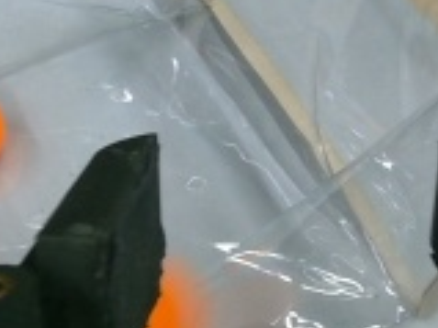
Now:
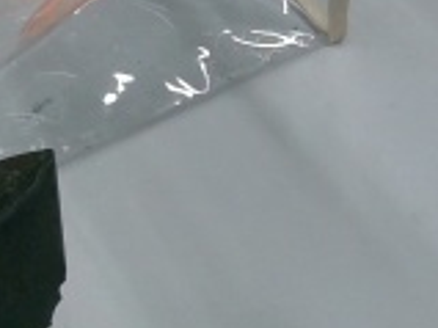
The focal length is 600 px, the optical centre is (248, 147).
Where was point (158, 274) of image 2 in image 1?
out of view
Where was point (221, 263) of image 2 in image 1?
out of view
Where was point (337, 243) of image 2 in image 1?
out of view
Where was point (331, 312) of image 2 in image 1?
out of view
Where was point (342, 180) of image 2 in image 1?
out of view
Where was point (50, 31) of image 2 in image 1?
hidden
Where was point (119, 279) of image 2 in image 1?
out of view
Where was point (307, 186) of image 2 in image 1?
out of view
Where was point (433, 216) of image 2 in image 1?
out of view
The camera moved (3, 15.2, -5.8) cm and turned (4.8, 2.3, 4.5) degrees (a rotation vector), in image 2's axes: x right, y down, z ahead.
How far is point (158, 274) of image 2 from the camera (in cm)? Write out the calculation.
Match in image 1: out of view, so can't triangulate
Depth ≈ 25.1 cm
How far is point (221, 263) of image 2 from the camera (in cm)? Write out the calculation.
Match in image 1: out of view, so can't triangulate
Depth ≈ 25.6 cm
